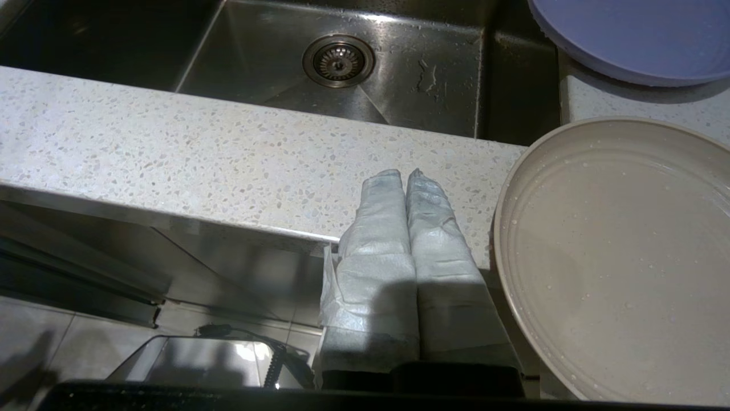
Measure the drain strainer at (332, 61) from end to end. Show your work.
Physical span ≈ 11.8 cm
Edge pixels: (303, 61), (373, 61)
Span in the image = 373 - 303 = 70 px
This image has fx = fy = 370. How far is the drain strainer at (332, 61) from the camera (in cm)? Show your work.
Depth = focal length * physical span / span in the image = 370 * 11.8 / 70 = 62.4 cm
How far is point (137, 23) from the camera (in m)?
0.50
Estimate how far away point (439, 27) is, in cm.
63.9
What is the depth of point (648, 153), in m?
0.27
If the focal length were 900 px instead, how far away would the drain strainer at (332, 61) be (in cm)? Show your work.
Depth = focal length * physical span / span in the image = 900 * 11.8 / 70 = 151.7 cm
